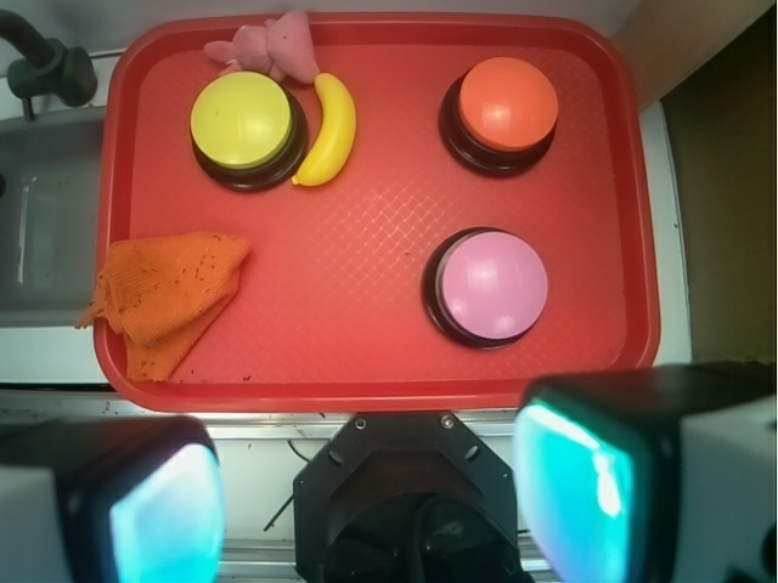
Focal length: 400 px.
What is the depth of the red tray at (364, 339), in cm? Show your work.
True size: about 40.4 cm
Opposite edges: (100, 212), (648, 212)
Size in the image = 648 - 100 = 548 px
Depth = focal length * true size / size in the image = 400 * 40.4 / 548 = 29.5 cm
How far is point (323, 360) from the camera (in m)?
0.285
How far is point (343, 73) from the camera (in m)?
0.306
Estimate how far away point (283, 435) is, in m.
0.287
